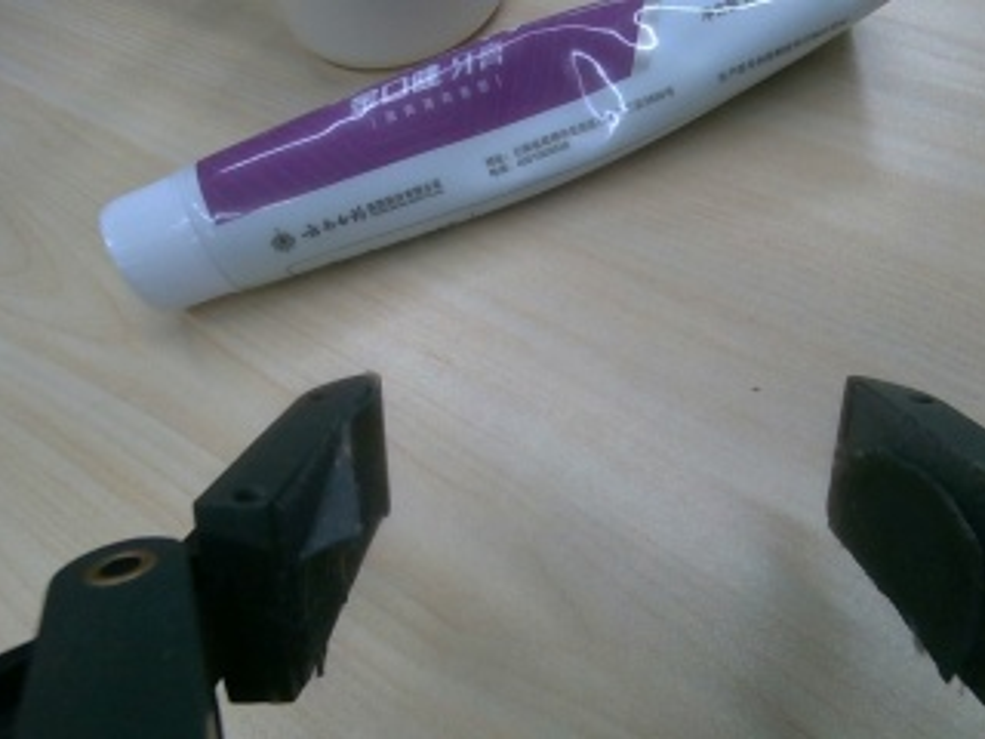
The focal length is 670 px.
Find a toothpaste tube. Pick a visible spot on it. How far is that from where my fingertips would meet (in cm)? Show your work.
Where the fingertips would meet: at (599, 408), depth ~ 11.2 cm
Toothpaste tube: at (497, 118), depth ~ 14.9 cm
Forward = object depth - fingertip depth = 14.9 - 11.2 = 3.7 cm
Right of the fingertips ~ -2.0 cm
Down from the fingertips ~ -6.2 cm
Straight-line distance = sqrt(forward**2 + right**2 + down**2) = sqrt(3.7**2 + (-2.0)**2 + (-6.2)**2) = 7.5 cm
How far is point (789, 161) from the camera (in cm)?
16.3
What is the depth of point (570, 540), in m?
0.123
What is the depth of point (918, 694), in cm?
10.5
